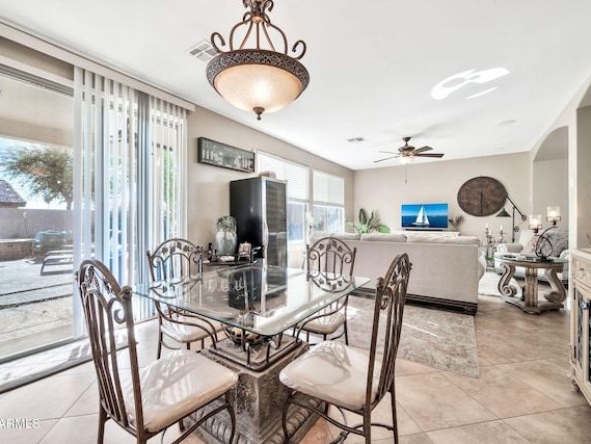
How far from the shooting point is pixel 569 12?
6.31ft

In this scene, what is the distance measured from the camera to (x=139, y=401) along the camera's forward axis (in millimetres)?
931

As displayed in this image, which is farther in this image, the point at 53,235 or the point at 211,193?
the point at 211,193

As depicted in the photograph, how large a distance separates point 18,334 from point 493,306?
512cm

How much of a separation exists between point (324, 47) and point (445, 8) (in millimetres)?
914

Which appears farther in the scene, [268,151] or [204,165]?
[268,151]

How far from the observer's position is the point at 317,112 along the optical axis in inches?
148

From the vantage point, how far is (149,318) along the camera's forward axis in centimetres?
302

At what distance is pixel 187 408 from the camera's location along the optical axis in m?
1.04

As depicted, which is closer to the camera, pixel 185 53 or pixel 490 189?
pixel 185 53

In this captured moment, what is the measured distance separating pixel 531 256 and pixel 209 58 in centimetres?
455

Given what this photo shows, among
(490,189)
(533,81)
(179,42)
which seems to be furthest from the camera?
(490,189)

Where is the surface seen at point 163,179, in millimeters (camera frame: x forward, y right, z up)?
(3132, -1547, 502)

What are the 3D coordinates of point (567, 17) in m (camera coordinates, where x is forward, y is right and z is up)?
(1.96, 2.02, 1.52)

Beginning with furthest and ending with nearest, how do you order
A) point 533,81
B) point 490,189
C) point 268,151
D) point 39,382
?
point 490,189 > point 268,151 > point 533,81 > point 39,382

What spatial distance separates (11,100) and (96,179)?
821 millimetres

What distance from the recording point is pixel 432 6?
6.10ft

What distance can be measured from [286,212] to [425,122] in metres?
2.56

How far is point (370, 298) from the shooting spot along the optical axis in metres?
3.86

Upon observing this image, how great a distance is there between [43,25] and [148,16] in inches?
33.9

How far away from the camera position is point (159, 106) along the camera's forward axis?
3089 millimetres

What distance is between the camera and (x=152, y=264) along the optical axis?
2.03 meters

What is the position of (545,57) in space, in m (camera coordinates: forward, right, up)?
(2.47, 2.33, 1.53)
